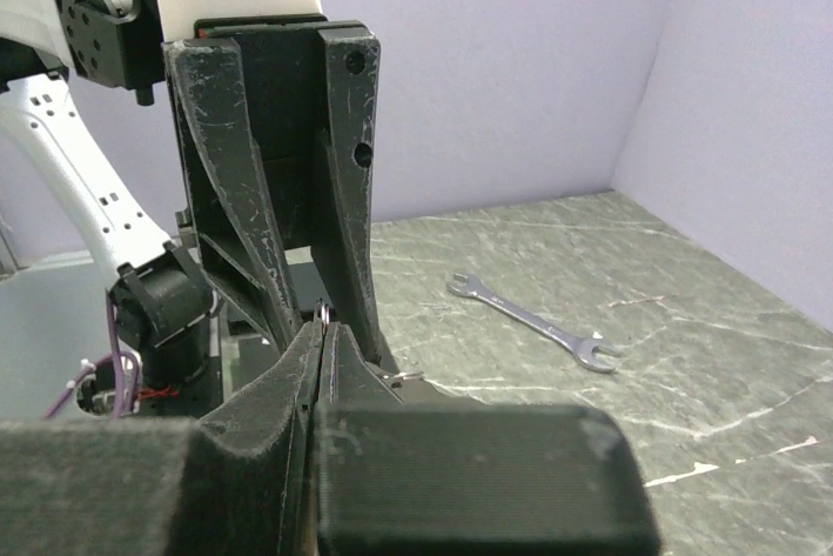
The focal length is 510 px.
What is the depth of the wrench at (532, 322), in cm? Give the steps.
Real size ≈ 19.3 cm
Endpoints: (452, 282), (595, 353)
Apparent size = √((595 - 452)² + (353 - 282)²) = 160 px
Depth = focal length · real size / apparent size = 510 · 19.3 / 160 = 61.5 cm
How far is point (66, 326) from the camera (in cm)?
62.3
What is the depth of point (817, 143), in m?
0.590
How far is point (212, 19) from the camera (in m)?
0.175
